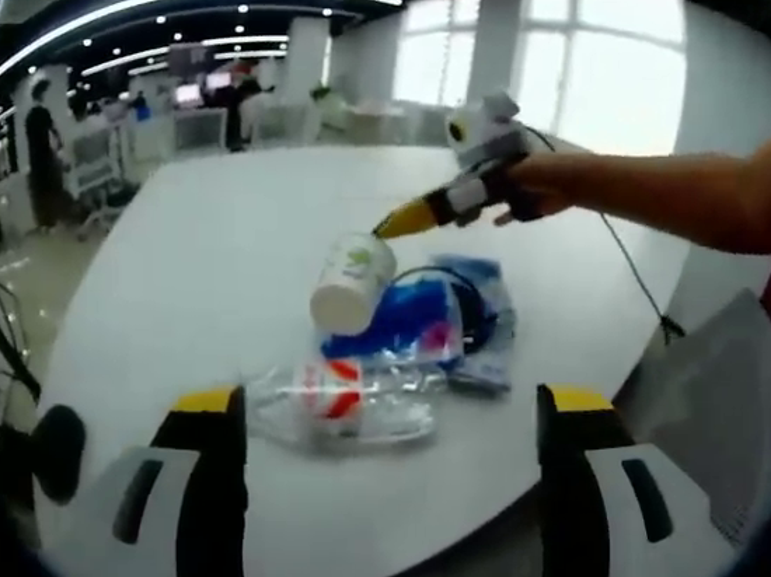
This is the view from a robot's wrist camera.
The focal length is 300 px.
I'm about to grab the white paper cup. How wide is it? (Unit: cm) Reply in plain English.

Approximately 5 cm.

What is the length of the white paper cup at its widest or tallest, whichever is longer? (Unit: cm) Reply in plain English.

close to 10 cm

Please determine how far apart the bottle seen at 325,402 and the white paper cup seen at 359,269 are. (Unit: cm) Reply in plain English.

I'd say 11 cm.

